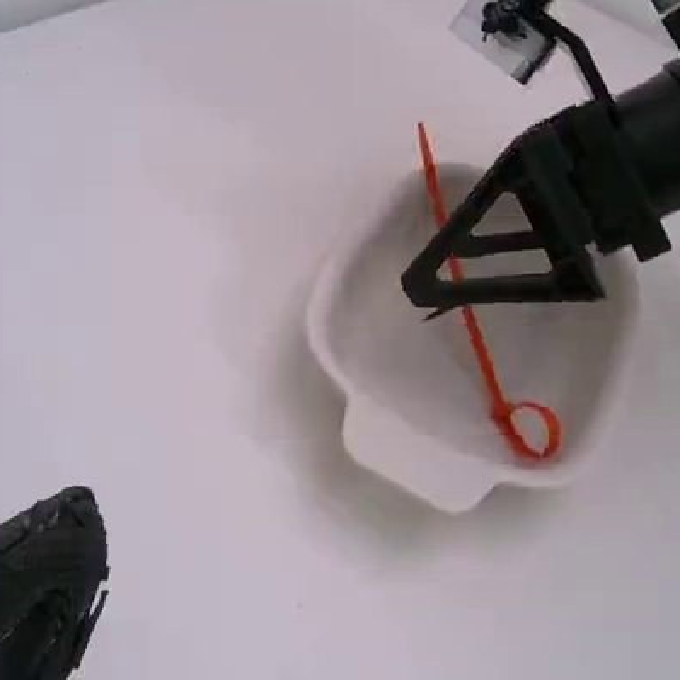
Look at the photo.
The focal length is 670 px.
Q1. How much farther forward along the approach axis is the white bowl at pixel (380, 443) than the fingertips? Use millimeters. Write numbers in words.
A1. one hundred twenty-three millimetres

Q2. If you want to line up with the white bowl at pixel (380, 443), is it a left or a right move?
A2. left

